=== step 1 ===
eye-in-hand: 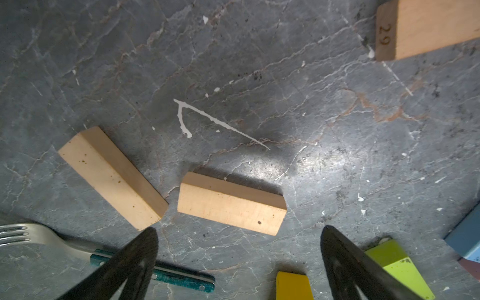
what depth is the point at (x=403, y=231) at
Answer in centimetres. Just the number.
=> 13.7
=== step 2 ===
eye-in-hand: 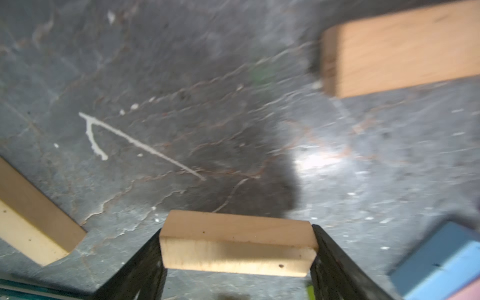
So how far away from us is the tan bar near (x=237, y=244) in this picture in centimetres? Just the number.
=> 7.5
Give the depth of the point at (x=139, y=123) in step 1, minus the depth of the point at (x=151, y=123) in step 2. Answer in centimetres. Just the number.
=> 2.9
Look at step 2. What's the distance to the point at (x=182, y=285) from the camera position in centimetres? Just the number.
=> 13.7
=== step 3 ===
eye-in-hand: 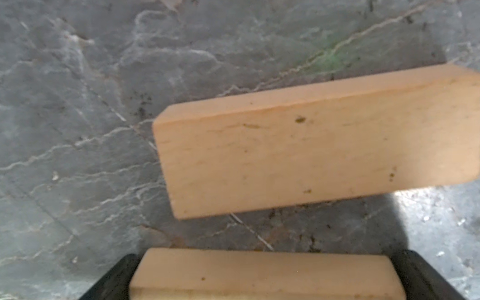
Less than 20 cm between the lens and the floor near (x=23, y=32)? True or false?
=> True
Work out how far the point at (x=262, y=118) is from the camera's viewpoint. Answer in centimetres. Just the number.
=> 6.9
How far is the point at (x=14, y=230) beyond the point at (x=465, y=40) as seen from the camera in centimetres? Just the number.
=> 3.6
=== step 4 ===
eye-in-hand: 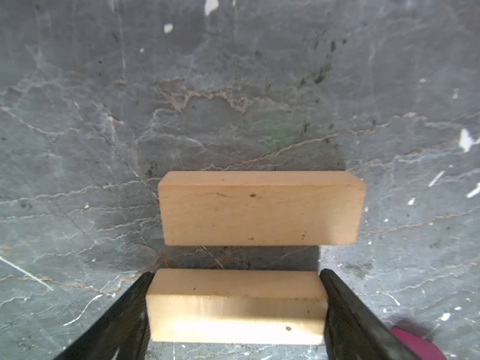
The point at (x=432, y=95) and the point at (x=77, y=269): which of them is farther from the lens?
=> point at (x=77, y=269)
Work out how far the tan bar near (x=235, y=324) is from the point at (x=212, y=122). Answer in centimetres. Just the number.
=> 7.5
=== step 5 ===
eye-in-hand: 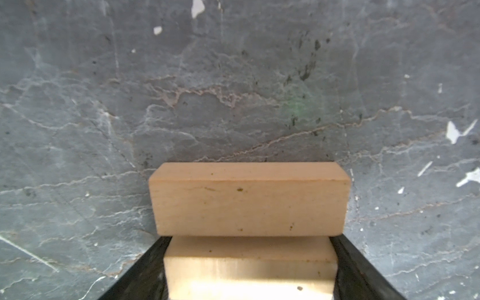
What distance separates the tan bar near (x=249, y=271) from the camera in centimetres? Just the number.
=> 8.0
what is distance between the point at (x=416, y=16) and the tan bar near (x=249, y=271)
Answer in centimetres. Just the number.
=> 10.8
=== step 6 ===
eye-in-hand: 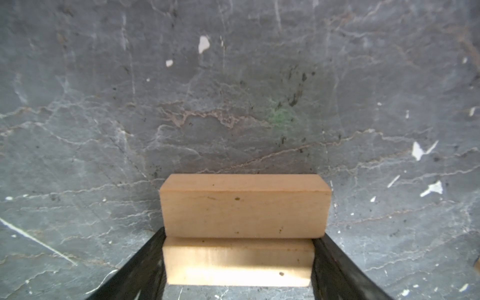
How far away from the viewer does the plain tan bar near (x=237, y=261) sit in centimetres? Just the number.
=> 8.0
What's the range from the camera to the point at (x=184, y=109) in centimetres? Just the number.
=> 7.7
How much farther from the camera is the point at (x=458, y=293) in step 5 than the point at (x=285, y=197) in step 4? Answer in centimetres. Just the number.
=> 3.0
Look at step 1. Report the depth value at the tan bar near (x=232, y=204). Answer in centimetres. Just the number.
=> 11.8
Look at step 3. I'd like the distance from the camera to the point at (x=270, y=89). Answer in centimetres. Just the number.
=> 8.0
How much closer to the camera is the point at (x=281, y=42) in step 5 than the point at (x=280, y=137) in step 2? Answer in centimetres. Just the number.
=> 2.2
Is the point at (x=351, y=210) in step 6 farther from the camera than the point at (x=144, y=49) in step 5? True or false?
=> True
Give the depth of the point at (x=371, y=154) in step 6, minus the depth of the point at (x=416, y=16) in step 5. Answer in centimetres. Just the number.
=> 2.2
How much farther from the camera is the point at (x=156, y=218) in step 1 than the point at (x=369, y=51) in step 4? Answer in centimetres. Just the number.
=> 5.5
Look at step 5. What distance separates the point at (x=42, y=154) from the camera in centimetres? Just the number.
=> 9.0
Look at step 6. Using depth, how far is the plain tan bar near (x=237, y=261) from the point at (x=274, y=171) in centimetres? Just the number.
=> 4.4
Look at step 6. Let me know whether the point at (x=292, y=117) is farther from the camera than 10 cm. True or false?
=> False
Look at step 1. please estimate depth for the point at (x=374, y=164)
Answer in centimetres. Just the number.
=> 11.7
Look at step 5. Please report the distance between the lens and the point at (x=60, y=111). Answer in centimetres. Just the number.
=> 8.3
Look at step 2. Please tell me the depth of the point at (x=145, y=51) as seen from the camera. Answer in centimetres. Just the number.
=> 7.4
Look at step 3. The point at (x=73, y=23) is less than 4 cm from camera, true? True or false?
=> False
